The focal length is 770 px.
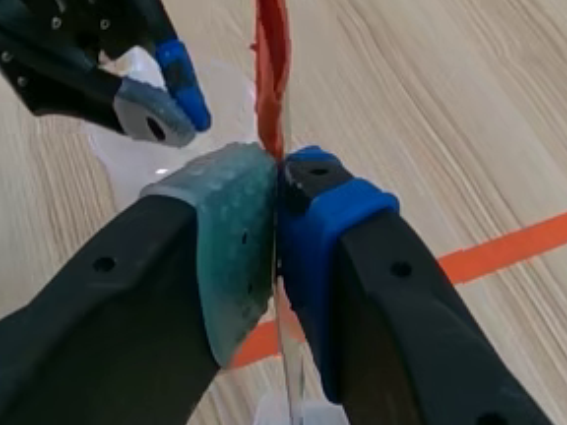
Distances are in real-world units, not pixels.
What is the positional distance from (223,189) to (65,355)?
38 mm

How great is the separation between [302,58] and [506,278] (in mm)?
226

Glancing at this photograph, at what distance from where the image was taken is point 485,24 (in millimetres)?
594

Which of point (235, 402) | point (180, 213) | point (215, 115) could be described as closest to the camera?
point (180, 213)

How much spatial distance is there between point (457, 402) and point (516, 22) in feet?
1.896

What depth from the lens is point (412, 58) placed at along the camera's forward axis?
1.889ft

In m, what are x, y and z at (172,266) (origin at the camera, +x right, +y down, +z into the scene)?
(-0.013, 0.006, 0.095)

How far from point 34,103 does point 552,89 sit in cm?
39.0

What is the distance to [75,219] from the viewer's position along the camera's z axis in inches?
19.74

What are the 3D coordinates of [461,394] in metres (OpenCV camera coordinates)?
(0.016, 0.016, 0.070)

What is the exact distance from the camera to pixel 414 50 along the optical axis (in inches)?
22.82

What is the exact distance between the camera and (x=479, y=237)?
48.9 cm

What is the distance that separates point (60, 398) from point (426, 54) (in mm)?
536

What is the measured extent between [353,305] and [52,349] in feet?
0.115

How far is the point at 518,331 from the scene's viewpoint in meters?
0.453

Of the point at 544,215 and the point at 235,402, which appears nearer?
the point at 235,402

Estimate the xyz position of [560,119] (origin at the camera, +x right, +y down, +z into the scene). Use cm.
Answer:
(20.0, -6.8, 54.1)

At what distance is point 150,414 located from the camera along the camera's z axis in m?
0.096

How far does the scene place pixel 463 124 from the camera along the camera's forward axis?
0.539 m

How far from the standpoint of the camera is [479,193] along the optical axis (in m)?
0.507

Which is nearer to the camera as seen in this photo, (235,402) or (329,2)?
(235,402)

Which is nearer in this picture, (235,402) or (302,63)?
(235,402)

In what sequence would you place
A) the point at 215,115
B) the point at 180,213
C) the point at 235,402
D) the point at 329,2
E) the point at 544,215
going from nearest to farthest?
the point at 180,213, the point at 235,402, the point at 544,215, the point at 215,115, the point at 329,2
